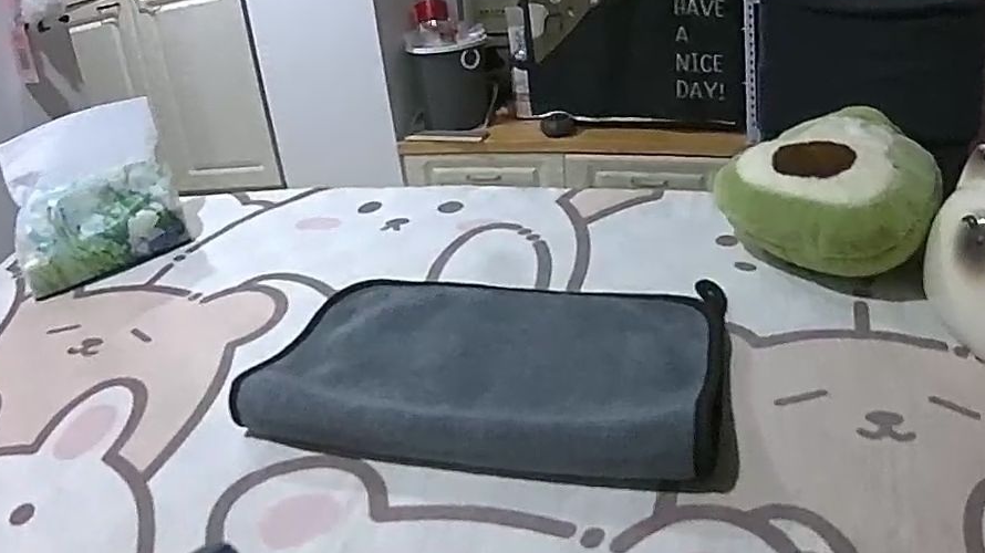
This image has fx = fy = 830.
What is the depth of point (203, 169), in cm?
265.3
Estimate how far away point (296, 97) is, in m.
2.372
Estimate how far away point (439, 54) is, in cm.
224.9
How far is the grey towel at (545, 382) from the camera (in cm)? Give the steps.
Physical size ≈ 30.3 cm
Opposite edges: (235, 381), (725, 383)
Size in the image = √((725 − 235)² + (383 − 381)²) = 490 px
Depth = focal length × physical size / size in the image = 830 × 30.3 / 490 = 51.3 cm
